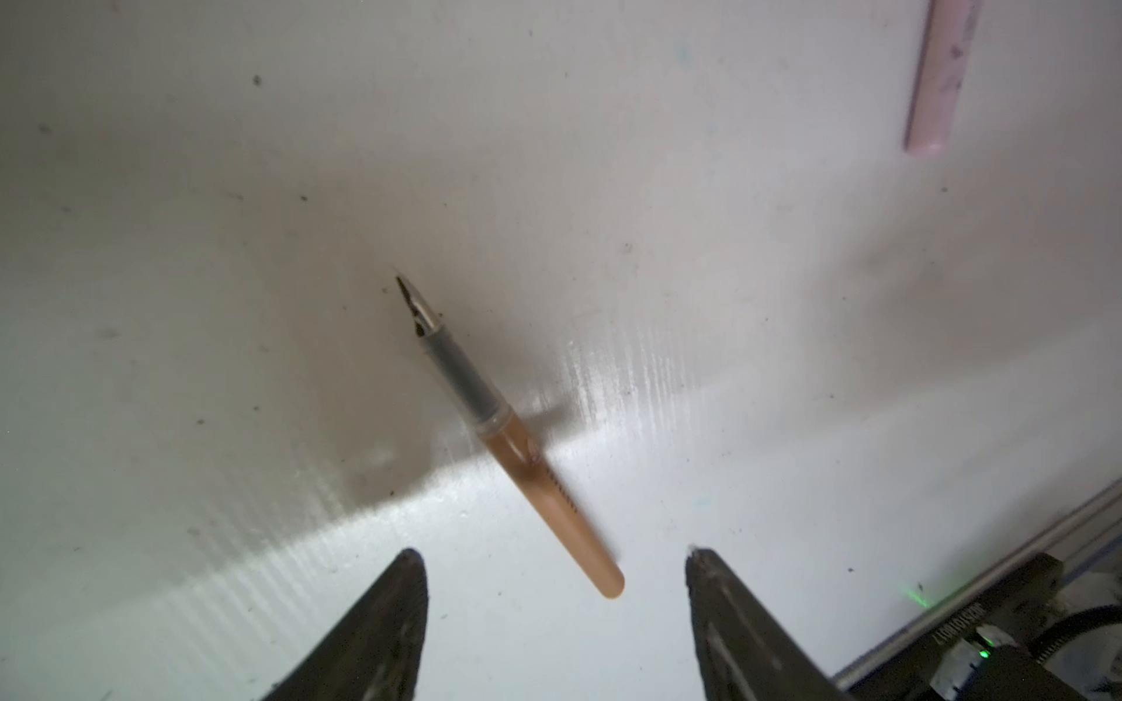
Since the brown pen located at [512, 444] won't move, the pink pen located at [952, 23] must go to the left in the image to meet it.
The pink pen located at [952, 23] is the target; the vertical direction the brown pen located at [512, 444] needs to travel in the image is up.
